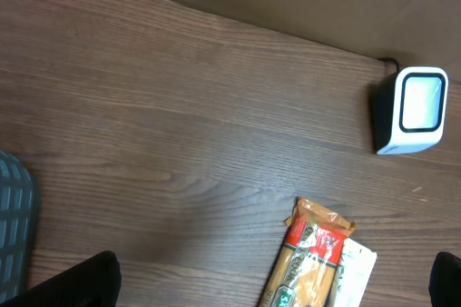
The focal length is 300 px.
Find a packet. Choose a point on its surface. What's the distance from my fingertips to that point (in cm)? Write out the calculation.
Where the fingertips would meet: pixel (268, 269), depth ≈ 9.5 cm
Packet: pixel (294, 295), depth ≈ 40.1 cm
Forward = object depth - fingertip depth = 40.1 - 9.5 = 30.6 cm
Right of the fingertips ≈ 3.2 cm
Down from the fingertips ≈ 14.5 cm
Total distance = √(forward² + right² + down²) = √(30.6² + 3.2² + 14.5²) = 34.0 cm
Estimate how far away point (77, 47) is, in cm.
41.2
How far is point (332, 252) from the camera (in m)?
0.42
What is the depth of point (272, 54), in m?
0.47
